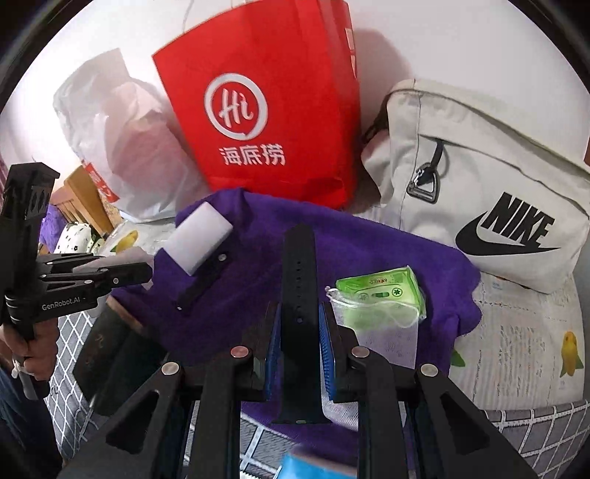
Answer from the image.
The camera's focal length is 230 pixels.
[request] Now find how far the spot at pixel (212, 111) is from the smooth white foam block seen at (199, 240).
(A) 6.2 inches (B) 3.8 inches (C) 2.3 inches
[reply] A
[request] Depth reading at the smooth white foam block seen at (199, 240)?
(A) 9.9 inches (B) 17.5 inches
[reply] A
[request] Distance of the spot at pixel (376, 219) from the lens?
(A) 20.0 inches (B) 36.0 inches (C) 11.1 inches (D) 65.0 inches
[reply] C
[request] What is the distance between the camera and the spot at pixel (169, 178)?
(A) 12.1 inches (B) 23.5 inches (C) 45.4 inches
[reply] A
[request] Which one is closer to the lens, the spot at pixel (207, 367) or the spot at pixel (270, 280), in this image?
(A) the spot at pixel (270, 280) (B) the spot at pixel (207, 367)
[reply] B
[request] If I'm looking through this camera, how far away is the spot at pixel (272, 297)?
(A) 4.7 inches (B) 8.9 inches
[reply] B
[request] Would you say the spot at pixel (212, 111) lies more than 21 inches from where the camera is?
(A) Yes (B) No
[reply] B
